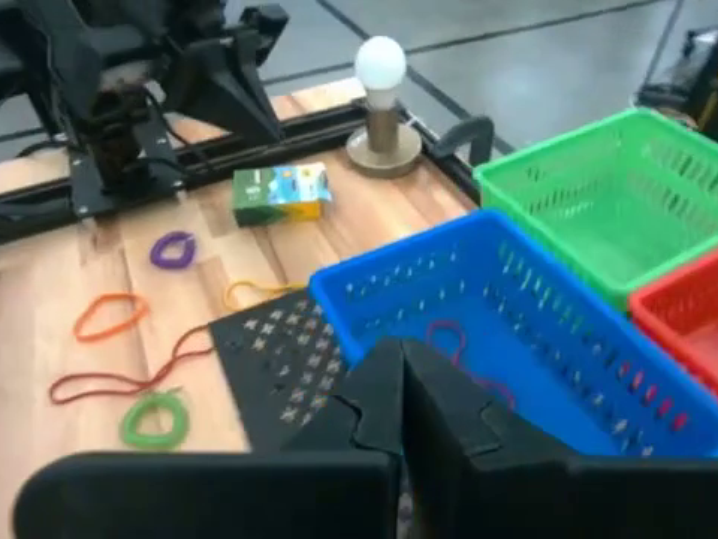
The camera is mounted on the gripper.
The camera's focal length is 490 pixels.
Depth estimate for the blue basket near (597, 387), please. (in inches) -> around 9.0 inches
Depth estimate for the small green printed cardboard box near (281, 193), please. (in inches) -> around 21.7 inches
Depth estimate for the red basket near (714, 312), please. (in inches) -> around 10.6 inches
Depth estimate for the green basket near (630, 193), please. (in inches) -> around 13.8 inches
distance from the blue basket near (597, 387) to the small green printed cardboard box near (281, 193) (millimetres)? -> around 405 millimetres
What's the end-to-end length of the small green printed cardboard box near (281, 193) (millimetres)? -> around 109 millimetres
